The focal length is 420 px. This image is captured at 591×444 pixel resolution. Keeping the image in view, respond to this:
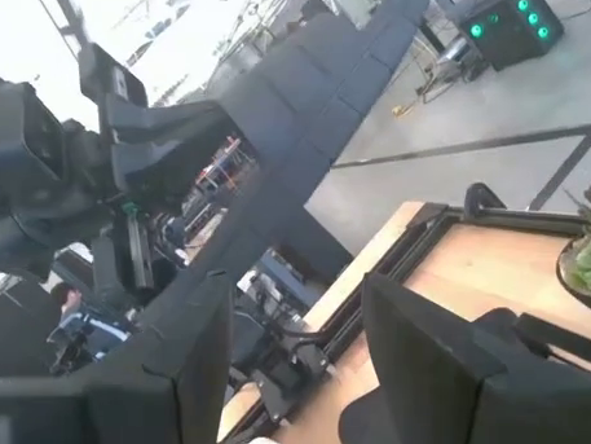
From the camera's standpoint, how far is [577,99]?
2220mm

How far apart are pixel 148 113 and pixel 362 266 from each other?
62.5cm

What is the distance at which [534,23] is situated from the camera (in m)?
2.781

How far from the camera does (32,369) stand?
136.03 inches

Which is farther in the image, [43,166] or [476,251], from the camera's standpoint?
[476,251]

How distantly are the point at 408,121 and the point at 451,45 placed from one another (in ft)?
2.340

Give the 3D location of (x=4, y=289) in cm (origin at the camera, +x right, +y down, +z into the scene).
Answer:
(-262.4, 60.6, 354.1)

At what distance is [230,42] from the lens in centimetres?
433.6

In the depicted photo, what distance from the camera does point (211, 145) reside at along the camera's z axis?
0.248m

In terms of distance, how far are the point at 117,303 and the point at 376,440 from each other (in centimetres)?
36.7

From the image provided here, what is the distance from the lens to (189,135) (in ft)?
0.786

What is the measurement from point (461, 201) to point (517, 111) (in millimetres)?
747

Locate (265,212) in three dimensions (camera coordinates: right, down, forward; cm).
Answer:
(-1.5, -0.5, 20.8)

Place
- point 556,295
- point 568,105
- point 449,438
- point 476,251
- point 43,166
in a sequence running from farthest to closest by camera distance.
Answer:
point 568,105 > point 476,251 > point 556,295 > point 43,166 > point 449,438

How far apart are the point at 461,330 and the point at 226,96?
0.557ft

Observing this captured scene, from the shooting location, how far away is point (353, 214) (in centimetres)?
328.1

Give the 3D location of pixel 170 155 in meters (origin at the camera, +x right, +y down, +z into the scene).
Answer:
(-0.074, -0.039, 0.238)

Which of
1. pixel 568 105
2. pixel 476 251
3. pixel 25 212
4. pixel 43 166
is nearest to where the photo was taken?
pixel 43 166

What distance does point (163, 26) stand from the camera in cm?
407.0

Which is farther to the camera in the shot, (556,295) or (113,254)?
(556,295)

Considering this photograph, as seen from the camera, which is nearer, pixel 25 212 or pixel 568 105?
pixel 25 212

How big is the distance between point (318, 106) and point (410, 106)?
4.184 meters

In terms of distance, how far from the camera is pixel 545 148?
6.947 feet
